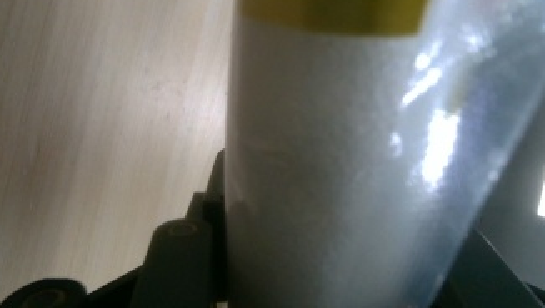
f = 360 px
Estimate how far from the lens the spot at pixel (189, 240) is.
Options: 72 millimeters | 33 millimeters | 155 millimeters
72 millimeters
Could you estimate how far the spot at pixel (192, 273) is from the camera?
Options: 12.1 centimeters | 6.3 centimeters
6.3 centimeters
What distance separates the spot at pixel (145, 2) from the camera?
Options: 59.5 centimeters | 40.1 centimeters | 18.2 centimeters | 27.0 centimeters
18.2 centimeters
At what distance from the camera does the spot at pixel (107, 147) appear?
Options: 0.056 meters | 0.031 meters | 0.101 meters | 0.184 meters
0.184 meters
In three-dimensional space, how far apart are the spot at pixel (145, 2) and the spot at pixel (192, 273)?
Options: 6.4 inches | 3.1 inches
6.4 inches
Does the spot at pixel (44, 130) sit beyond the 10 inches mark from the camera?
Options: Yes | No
No
